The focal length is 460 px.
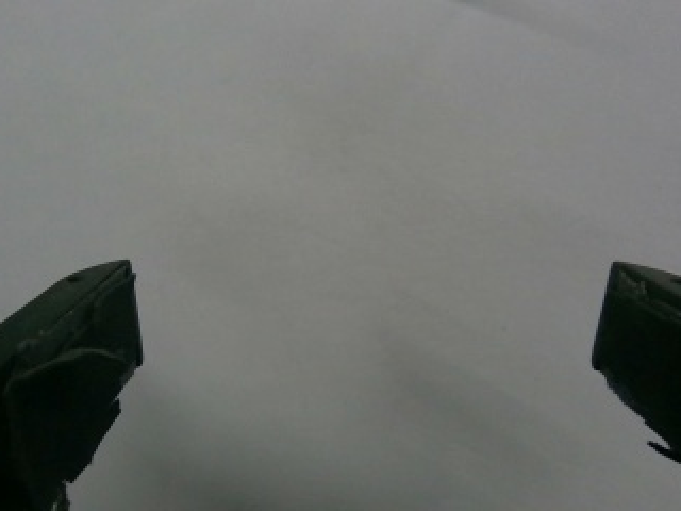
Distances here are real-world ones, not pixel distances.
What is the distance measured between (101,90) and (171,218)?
0.074 meters

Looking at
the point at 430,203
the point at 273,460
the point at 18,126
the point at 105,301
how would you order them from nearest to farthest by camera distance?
1. the point at 105,301
2. the point at 273,460
3. the point at 430,203
4. the point at 18,126

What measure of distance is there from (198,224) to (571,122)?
15.0 centimetres

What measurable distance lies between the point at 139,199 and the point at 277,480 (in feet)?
0.383

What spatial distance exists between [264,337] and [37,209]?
109 millimetres

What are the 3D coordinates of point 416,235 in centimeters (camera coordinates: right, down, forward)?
(2.7, -0.7, 17.0)

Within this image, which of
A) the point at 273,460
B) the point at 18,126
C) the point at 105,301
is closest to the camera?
the point at 105,301

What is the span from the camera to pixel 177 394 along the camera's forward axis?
15.5 centimetres

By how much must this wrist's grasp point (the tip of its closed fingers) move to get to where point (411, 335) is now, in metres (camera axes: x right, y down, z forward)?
(0.020, 0.021, 0.046)

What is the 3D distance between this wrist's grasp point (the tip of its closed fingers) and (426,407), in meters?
0.062

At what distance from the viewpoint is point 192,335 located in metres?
0.162

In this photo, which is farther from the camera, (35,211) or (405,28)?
(405,28)

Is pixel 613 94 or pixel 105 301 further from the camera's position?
pixel 613 94

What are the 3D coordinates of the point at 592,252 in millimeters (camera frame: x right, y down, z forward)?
(88, -1, 165)

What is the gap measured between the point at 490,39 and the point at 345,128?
0.074m

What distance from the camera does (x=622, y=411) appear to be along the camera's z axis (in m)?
0.148

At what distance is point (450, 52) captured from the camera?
0.196m

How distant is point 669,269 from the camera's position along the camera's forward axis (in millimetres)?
162

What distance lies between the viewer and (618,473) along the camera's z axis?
0.142 meters

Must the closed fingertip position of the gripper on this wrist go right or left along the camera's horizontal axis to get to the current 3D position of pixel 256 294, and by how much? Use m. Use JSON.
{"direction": "left", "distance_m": 0.034}

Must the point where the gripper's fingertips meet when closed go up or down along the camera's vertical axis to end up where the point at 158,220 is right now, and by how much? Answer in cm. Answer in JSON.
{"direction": "up", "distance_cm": 2.0}

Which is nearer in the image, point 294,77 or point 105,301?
point 105,301

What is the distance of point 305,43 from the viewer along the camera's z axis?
0.202 meters

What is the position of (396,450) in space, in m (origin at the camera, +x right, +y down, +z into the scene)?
(0.018, 0.062, 0.147)

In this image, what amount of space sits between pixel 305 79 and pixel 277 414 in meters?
0.134

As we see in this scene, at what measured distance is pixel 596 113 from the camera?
183 mm

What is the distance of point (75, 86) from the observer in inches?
7.89
